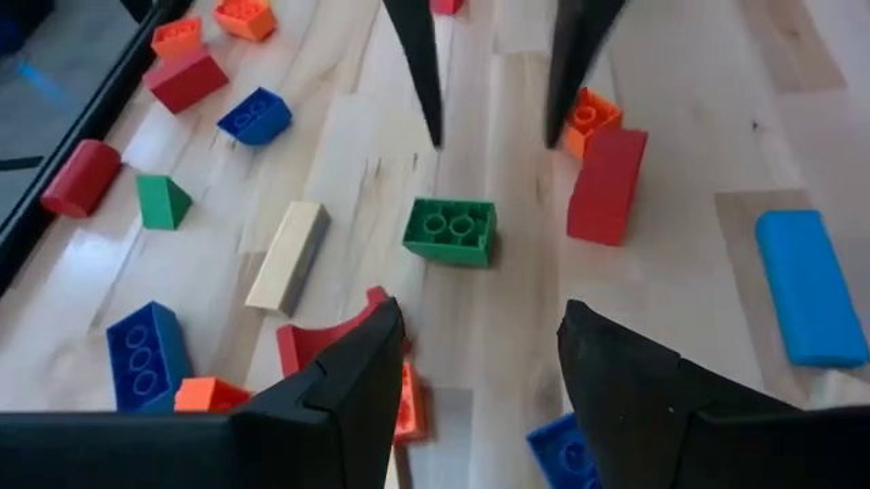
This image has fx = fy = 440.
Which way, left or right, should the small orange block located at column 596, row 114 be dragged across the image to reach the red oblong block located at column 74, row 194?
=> left
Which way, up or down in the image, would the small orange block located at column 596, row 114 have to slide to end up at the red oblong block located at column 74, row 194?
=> down
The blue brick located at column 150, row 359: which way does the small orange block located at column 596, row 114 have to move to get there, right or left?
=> left
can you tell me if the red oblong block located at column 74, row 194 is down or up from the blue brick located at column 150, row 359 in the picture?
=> up
